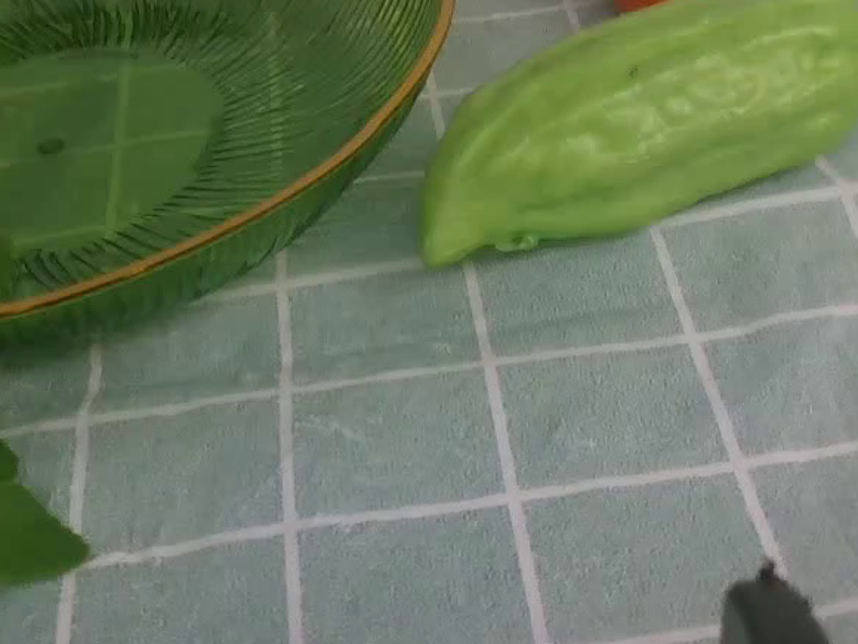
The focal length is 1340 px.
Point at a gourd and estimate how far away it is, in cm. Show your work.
Location: (653, 110)
Edge pixels: (602, 22), (676, 212)
Size in the image = sqrt((676 - 602)^2 + (212 - 22)^2) = 204 px
Physical size: about 4.9 cm
Distance from the camera = focal length * physical size / size in the image = 1340 * 4.9 / 204 = 32.2 cm
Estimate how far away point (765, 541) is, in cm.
26.4
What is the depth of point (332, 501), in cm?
28.7
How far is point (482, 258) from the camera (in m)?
0.338
